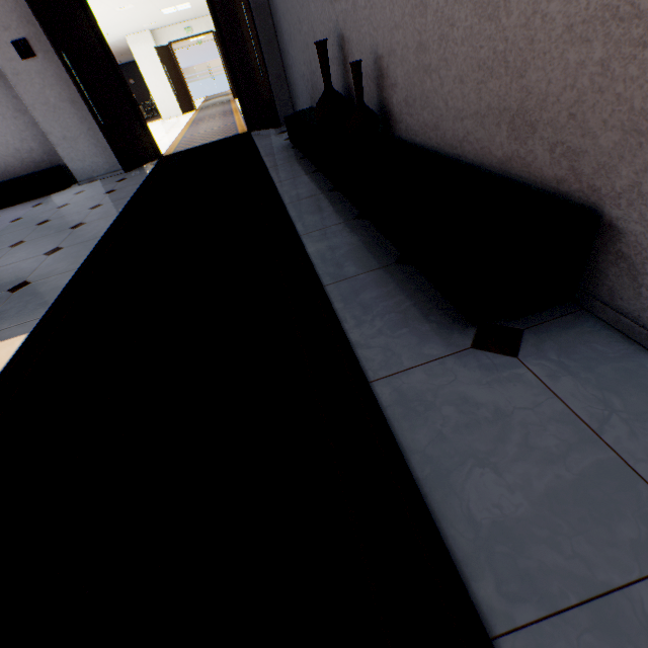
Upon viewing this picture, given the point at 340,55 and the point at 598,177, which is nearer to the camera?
the point at 598,177

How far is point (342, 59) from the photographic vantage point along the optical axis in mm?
3039

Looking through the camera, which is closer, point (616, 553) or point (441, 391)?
point (616, 553)

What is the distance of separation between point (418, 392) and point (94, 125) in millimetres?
7454

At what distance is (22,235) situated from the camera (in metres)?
4.25

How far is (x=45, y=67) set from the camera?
5.23m

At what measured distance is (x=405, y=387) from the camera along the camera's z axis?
1.22m

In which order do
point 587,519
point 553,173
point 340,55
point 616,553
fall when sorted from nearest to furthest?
point 616,553 < point 587,519 < point 553,173 < point 340,55

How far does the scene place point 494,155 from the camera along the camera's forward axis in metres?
1.55

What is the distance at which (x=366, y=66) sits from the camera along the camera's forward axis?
2.60m

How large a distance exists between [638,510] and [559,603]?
315mm

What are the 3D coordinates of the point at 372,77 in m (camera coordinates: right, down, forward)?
(0.38, -1.95, 2.56)

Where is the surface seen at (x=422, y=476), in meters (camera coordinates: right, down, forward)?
(0.29, 0.46, 0.97)

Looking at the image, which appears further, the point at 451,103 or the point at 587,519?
the point at 451,103

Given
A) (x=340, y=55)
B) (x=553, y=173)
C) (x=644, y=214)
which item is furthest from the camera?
(x=340, y=55)

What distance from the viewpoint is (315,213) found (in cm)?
269

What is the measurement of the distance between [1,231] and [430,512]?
21.5ft

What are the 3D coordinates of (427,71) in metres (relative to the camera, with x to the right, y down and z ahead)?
(0.59, -1.44, 1.84)

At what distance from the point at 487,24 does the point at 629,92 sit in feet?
2.39

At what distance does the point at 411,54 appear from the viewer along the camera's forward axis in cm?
194

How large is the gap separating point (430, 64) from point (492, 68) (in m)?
0.54

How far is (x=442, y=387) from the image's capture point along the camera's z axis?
46.6 inches

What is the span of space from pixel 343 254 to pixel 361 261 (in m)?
0.17
